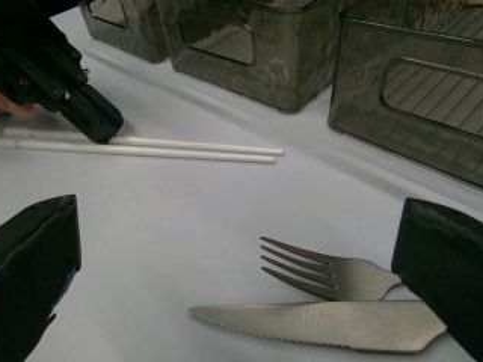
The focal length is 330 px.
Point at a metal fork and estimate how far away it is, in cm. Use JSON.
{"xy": [341, 278], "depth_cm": 15.6}
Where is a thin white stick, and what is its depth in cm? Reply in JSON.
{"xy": [5, 142], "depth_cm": 28.8}
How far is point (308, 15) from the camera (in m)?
0.208
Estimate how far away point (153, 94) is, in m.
0.306
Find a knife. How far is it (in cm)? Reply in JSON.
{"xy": [382, 326], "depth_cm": 13.8}
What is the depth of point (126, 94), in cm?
31.5
